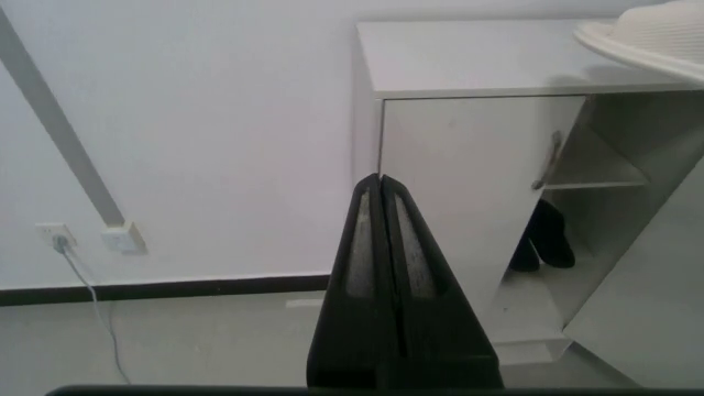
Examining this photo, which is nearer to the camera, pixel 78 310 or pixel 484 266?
pixel 484 266

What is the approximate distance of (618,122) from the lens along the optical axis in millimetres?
634

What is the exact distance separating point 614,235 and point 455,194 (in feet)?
1.296

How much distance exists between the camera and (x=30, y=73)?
560mm

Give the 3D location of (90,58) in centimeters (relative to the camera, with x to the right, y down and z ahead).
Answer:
(-40.8, -22.4, 55.9)

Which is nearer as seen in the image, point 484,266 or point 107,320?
point 484,266

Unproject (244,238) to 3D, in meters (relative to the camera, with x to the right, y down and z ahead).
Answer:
(-0.250, 0.084, 0.846)

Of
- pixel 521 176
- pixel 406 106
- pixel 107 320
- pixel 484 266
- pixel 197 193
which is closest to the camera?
pixel 406 106

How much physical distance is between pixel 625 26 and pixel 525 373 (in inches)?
33.09

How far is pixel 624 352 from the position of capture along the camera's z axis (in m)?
0.698

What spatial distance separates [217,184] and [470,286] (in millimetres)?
523

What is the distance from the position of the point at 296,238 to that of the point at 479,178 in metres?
0.517

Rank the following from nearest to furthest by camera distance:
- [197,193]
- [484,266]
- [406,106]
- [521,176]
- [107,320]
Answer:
1. [406,106]
2. [521,176]
3. [484,266]
4. [197,193]
5. [107,320]

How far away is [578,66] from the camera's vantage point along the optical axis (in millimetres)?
403

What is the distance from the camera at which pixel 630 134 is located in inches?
24.02

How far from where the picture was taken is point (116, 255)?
2.786ft

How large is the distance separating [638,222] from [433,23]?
46.9cm

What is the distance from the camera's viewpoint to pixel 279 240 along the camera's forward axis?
85.9 centimetres

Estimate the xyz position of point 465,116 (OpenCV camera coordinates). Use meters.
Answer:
(0.121, -0.092, 0.383)

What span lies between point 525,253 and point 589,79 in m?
0.391

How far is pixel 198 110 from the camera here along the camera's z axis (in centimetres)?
62.7

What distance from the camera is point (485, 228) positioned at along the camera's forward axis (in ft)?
1.694

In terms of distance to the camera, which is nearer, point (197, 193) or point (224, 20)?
point (224, 20)
